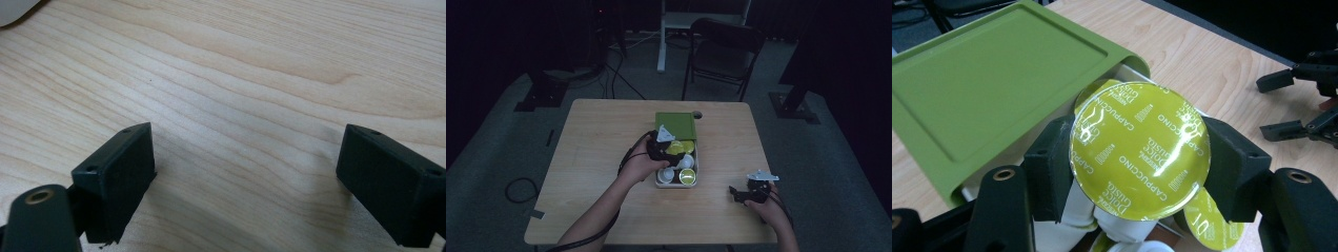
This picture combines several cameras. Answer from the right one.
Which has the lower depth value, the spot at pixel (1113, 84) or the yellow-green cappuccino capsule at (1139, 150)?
The yellow-green cappuccino capsule at (1139, 150), it seems.

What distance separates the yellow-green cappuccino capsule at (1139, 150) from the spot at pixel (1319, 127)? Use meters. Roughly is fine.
It's about 0.25 meters.

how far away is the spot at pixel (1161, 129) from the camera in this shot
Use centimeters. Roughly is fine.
8 centimeters from the camera.

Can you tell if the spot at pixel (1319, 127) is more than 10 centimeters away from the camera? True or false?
True.

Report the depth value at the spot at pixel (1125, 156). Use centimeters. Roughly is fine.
7 centimeters, roughly.

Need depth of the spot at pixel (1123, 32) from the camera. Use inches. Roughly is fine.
Roughly 16 inches from the viewpoint.

